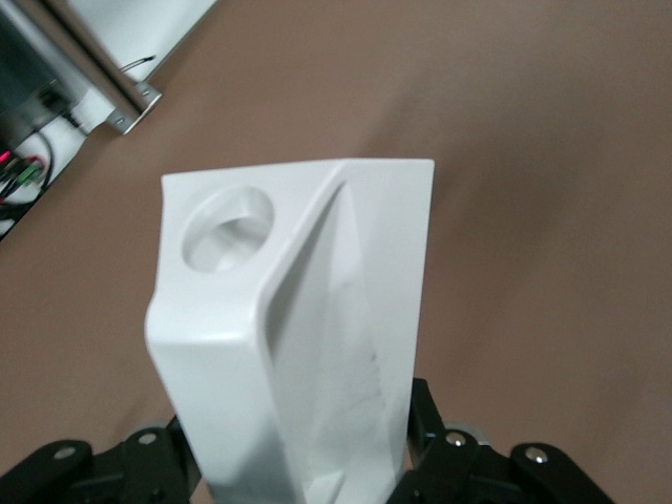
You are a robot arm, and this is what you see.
Q1. Please compare point column 198, row 399 and point column 89, row 201 and say which is nearer to the camera.
A1. point column 198, row 399

Q2. How far off is point column 504, row 106 from whoever took this picture (centimeters)? Roughly is fine. Spell it out.
A2. sixty-three centimetres

Q3. Given the cup at pixel column 295, row 316 and point column 458, row 59, return the one farther from the camera.
A3. point column 458, row 59

Q4. In this picture, how far from the camera is point column 542, row 244 (centimeters)? Roughly is fine. Spell it out.
A4. fifty-nine centimetres

